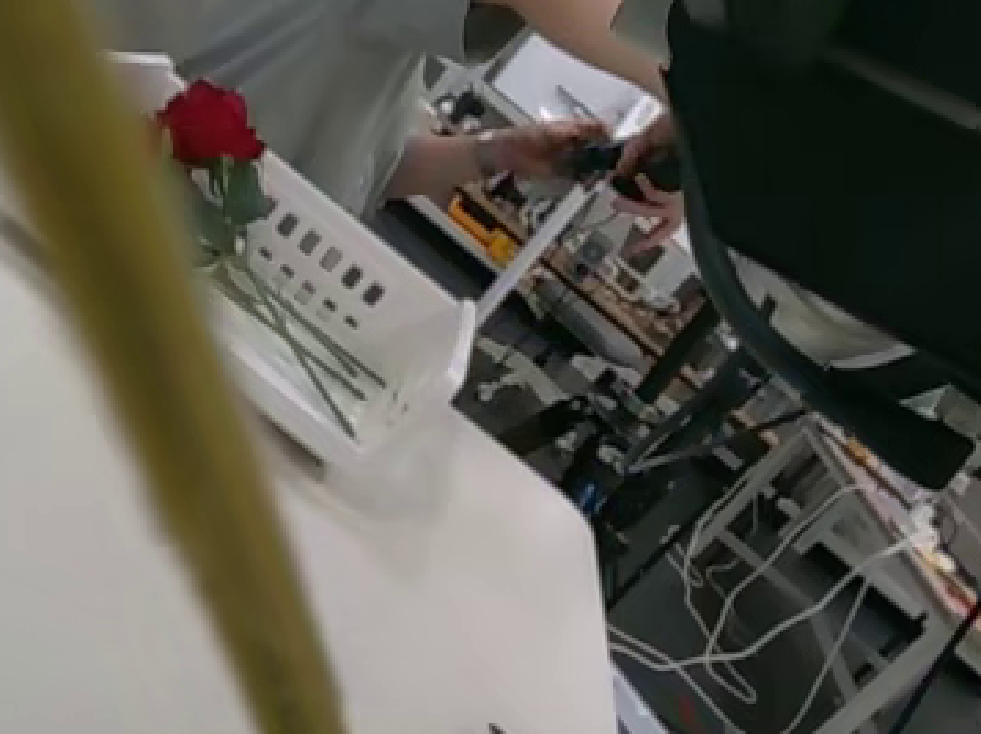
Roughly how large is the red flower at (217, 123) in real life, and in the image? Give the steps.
True size ≈ 6.6 cm
Opposite edges: (172, 146), (245, 110)
Size in pixels = sqrt((245 - 172)^2 + (146 - 110)^2) = 81 px
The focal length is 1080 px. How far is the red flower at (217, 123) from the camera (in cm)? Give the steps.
Depth = focal length * true size / size in pixels = 1080 * 6.6 / 81 = 88.0 cm
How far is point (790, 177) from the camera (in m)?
0.099
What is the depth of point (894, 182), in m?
0.096
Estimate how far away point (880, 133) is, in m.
0.095
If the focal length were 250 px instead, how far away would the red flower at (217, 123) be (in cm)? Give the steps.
Depth = focal length * true size / size in pixels = 250 * 6.6 / 81 = 20.4 cm
